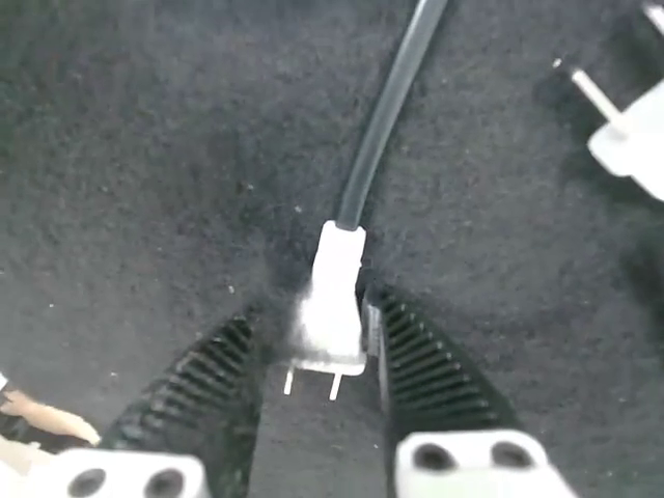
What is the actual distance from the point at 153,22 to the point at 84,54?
0.70 inches

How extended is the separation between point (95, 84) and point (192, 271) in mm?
49

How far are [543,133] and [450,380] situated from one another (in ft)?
0.167

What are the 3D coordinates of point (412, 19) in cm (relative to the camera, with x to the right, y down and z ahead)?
(1.5, -4.0, 8.4)

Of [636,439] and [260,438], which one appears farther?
[260,438]

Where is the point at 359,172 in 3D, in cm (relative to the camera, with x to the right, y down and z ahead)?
(0.7, -1.5, 9.9)

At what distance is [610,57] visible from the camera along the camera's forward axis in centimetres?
8.1

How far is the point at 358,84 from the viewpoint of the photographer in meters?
0.091

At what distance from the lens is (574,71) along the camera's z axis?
0.083 m

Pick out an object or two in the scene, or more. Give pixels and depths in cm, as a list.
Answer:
- worktop [126, 156]: 10.9 cm
- plug [334, 305]: 11.6 cm

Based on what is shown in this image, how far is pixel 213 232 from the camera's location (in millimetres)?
115

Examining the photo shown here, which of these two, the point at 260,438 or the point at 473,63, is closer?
the point at 473,63

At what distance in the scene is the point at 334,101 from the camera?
9.4cm

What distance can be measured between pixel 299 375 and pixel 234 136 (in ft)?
0.235

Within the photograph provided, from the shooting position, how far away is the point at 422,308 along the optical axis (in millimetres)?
116

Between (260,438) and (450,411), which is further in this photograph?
(260,438)

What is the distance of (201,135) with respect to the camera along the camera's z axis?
103 millimetres

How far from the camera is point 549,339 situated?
114 mm
